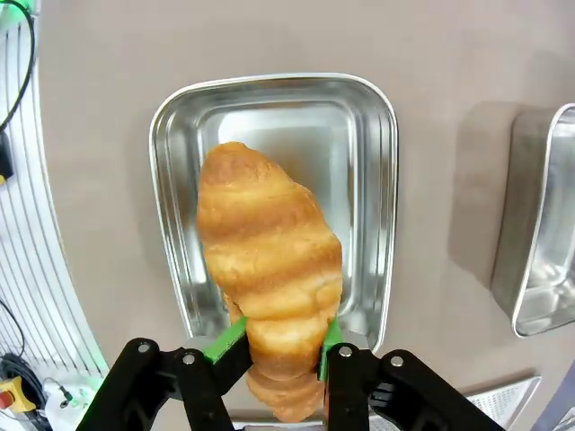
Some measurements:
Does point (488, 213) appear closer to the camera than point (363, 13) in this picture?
no
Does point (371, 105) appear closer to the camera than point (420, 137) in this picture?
yes
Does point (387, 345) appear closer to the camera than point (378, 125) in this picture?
no
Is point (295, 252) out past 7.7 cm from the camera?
yes
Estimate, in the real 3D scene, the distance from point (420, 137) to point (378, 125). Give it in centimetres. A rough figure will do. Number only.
6
